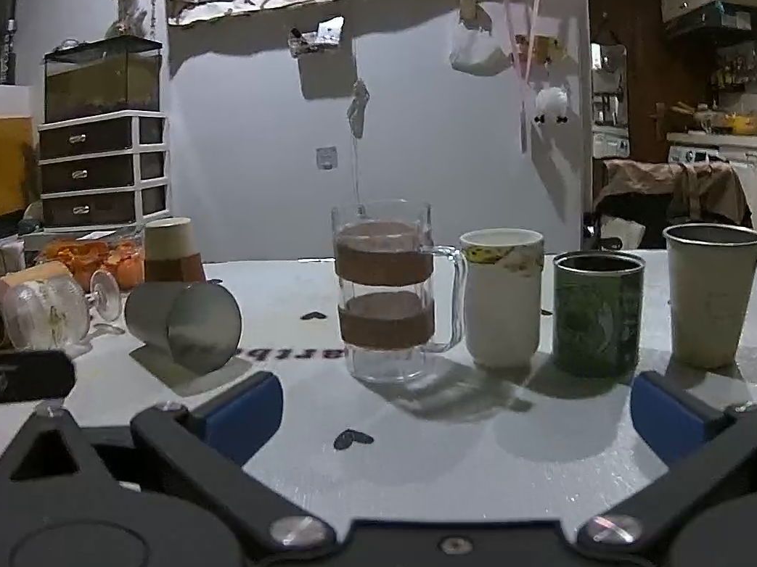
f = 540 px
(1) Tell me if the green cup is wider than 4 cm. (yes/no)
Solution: yes
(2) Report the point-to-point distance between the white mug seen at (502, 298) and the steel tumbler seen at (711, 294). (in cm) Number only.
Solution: 16
